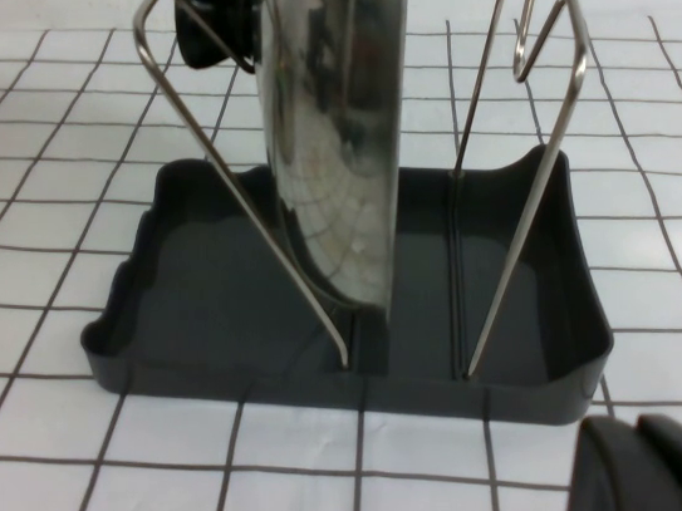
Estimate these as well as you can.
Operator: Measured from the camera, is the point at (465, 489) farther than the rack at (241, 325)? (yes/no)
Robot: no
Operator: depth check: the point at (634, 230) vs the black knob at (210, 10), which is farther
Robot: point at (634, 230)
Operator: How far is the point at (428, 411) from me, looking through this camera? Measure in millimeters. Leave out the unit.
Robot: 308
Operator: Say which is more distant from the camera: the point at (255, 442) or the point at (129, 306).
Robot: point at (129, 306)
Operator: Roughly how far is the black knob at (210, 10) from the rack at (241, 325) in the actual scene? Measure in millimeters. Leave out the unit.
Robot: 147
Operator: Depth of the point at (641, 256) from the viewer? Measure in millimeters. Leave out the unit.
Robot: 381
Operator: Give me the depth of the point at (671, 20). Measure in millimeters. Leave out the unit.
Robot: 574
